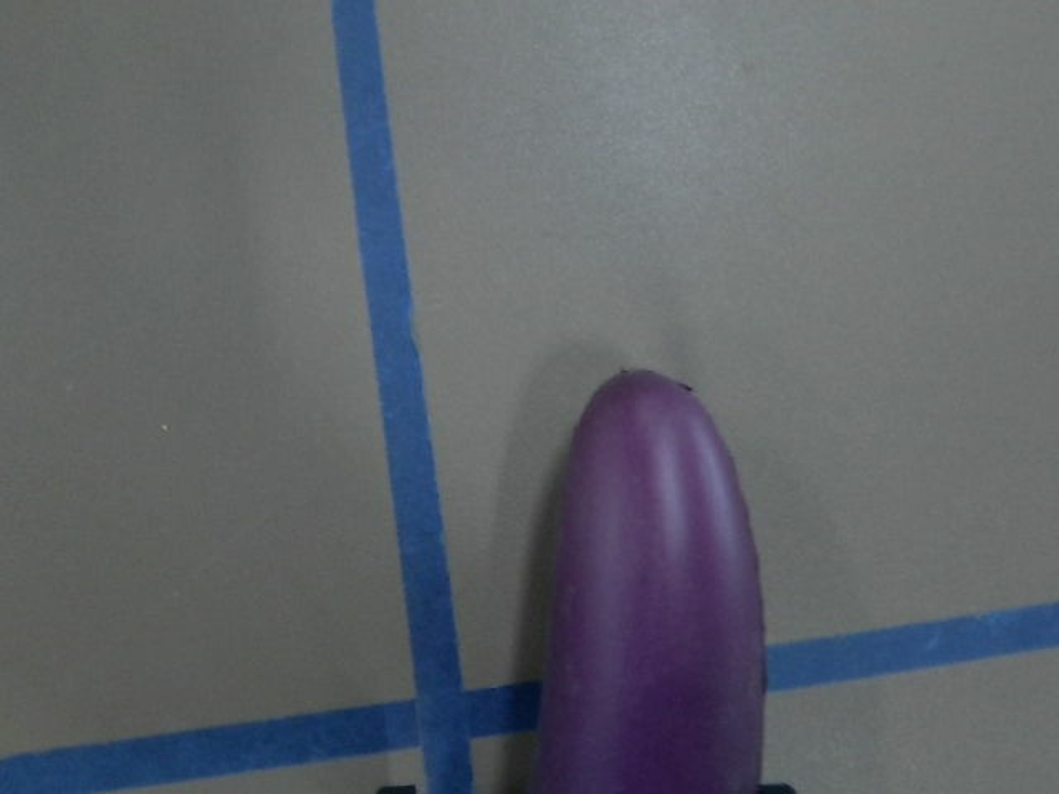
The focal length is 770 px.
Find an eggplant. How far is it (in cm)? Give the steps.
Location: (652, 695)
Endpoints: (557, 580), (760, 593)
Size in pixels = √((760 - 557)² + (593 - 580)²) = 203 px
Real size ≈ 3.8 cm
Depth = focal length · real size / size in pixels = 770 · 3.8 / 203 = 14.4 cm
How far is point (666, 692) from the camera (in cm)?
13.2
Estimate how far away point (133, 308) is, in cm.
16.8
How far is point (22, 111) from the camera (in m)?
0.17
